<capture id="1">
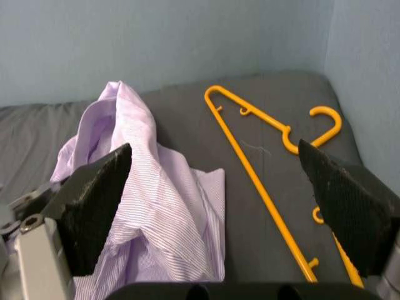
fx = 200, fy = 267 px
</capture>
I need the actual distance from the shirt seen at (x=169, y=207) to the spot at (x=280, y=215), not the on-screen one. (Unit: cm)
About 18 centimeters.

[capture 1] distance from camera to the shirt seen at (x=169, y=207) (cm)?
About 23 centimeters from the camera.

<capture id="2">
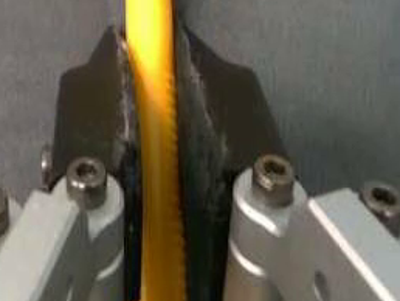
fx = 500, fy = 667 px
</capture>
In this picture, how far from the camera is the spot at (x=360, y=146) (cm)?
Roughly 14 centimeters from the viewpoint.

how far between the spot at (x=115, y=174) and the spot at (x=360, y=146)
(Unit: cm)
Around 7 centimeters, point to point.

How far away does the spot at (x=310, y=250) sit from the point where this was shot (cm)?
About 8 centimeters from the camera.

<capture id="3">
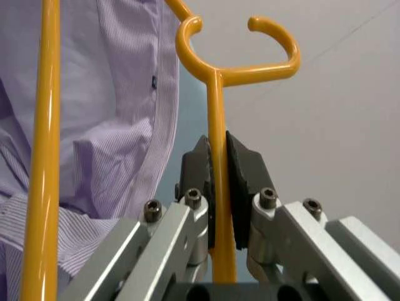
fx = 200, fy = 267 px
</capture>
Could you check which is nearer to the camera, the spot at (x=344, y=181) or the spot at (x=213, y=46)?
the spot at (x=344, y=181)

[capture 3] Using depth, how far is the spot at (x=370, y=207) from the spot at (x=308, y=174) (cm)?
About 17 centimeters, straight-line.

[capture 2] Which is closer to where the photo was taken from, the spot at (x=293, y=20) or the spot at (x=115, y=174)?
The spot at (x=115, y=174) is in front.

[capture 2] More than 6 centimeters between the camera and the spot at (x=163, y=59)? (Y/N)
Y.

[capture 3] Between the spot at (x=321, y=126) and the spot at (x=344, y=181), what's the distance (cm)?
~15 centimeters

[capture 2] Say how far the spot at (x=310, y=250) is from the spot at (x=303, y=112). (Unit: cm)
Around 6 centimeters, point to point.

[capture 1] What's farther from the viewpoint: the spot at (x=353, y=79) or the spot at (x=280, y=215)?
The spot at (x=353, y=79), by depth.

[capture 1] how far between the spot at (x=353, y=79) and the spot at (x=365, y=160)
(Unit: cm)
Close to 12 centimeters.

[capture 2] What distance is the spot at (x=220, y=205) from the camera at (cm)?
The depth is 9 centimeters.

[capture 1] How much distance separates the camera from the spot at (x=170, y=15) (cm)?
53 centimeters from the camera.

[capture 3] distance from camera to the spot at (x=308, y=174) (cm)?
I'd estimate 64 centimeters.

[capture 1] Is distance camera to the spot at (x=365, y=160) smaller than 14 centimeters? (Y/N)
N.

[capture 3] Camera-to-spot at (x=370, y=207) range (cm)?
I'd estimate 58 centimeters.

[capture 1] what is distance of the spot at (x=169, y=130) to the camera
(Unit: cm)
Around 50 centimeters.

